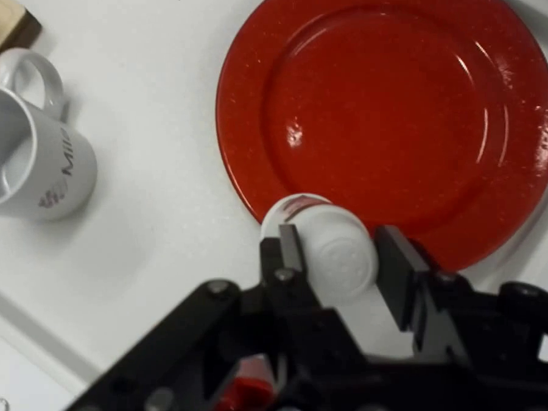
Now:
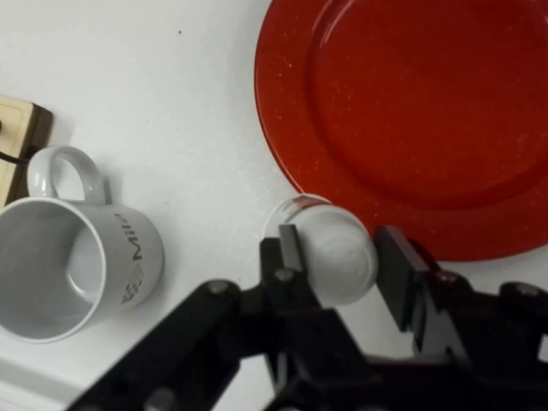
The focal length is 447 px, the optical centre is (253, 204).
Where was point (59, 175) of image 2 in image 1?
[26, 79]
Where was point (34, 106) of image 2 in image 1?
[26, 12]
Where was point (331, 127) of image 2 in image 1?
[274, 126]
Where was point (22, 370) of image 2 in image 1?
out of view
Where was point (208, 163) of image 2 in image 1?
[162, 119]
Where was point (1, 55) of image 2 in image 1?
out of view
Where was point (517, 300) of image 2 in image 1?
on the gripper
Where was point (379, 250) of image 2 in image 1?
on the gripper
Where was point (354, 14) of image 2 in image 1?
[328, 40]
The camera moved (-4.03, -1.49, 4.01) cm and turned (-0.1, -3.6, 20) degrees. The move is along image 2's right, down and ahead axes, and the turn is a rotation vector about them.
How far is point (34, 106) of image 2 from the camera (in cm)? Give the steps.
In image 1: (26, 12)
Lens distortion: small
Corrected for the turn = (26, 12) rotated by (0.1, 3.6, -20) degrees = (10, 99)
Parallax in x = 10 - 34 = -24 px
Pixels from centre = 10 - 253 = -243 px
Depth = (focal length · move right - pixels from centre · move ahead) / parallax = (447 · (-4.03) - (-243) · 4.01) / (-24) = (-1801.41 - (-974.43)) / (-24) = -826.98 / (-24) = 34.5 cm
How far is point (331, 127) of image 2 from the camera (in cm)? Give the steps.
In image 1: (274, 126)
Lens distortion: small
Corrected for the turn = (274, 126) rotated by (0.1, 3.6, -20) degrees = (273, 118)
Parallax in x = 273 - 331 = -58 px
Pixels from centre = 273 - 253 = 20 px
Depth = (focal length · move right - pixels from centre · move ahead) / parallax = (447 · (-4.03) - 20 · 4.01) / (-58) = (-1801.41 - 80.2) / (-58) = -1881.61 / (-58) = 32.4 cm
